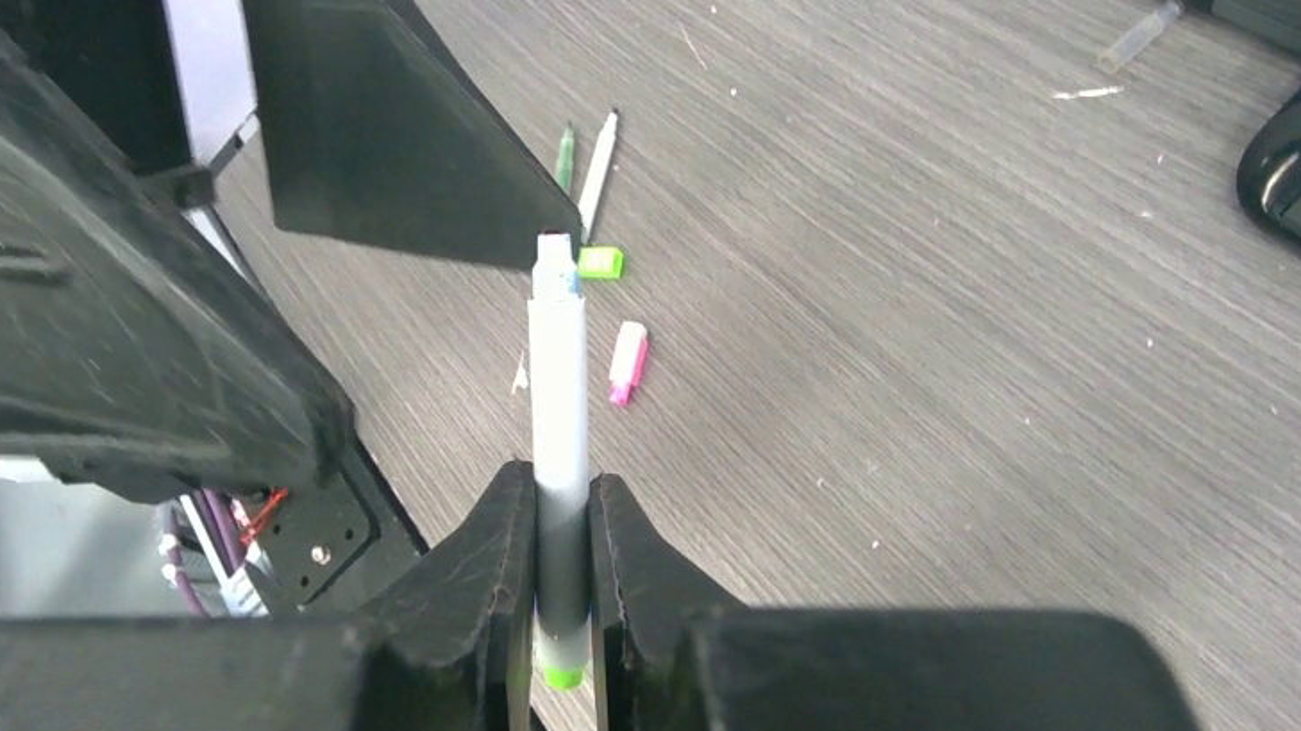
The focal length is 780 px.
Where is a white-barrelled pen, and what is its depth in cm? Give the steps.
Pixel: (554, 386)
Opposite edges: (555, 235), (564, 690)
Apparent span = √((564 - 555)² + (690 - 235)²) = 455 px
True span ≈ 7.5 cm
Depth = focal length × true span / apparent span = 780 × 7.5 / 455 = 12.9 cm
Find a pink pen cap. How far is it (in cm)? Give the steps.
Pixel: (628, 361)
Opposite edges: (618, 406), (637, 323)
Apparent span = √((637 - 618)² + (406 - 323)²) = 85 px
True span ≈ 4.3 cm
Depth = focal length × true span / apparent span = 780 × 4.3 / 85 = 39.5 cm
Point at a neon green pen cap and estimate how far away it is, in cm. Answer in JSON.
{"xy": [599, 263], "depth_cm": 40.7}
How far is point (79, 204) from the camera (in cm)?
8.0
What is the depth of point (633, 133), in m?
0.427
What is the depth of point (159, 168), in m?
0.174
